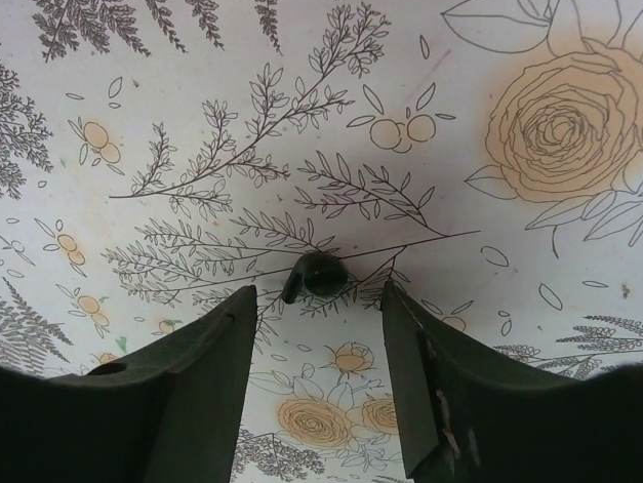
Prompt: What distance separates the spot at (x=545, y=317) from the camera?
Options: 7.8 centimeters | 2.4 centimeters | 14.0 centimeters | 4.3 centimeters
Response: 14.0 centimeters

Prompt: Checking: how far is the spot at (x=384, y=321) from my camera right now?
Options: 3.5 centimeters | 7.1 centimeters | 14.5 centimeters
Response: 14.5 centimeters

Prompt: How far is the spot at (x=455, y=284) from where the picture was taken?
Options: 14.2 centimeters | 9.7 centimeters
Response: 14.2 centimeters

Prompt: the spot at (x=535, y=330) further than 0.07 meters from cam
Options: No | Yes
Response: Yes

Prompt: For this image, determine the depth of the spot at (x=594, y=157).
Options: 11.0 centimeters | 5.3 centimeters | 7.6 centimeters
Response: 11.0 centimeters

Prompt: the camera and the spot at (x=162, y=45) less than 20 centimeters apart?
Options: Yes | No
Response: Yes

